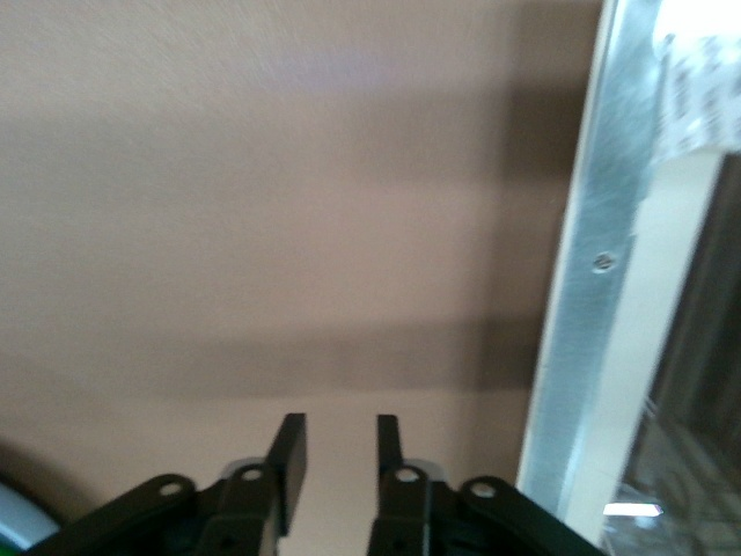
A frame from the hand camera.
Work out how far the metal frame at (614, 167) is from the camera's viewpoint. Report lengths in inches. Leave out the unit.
5.8
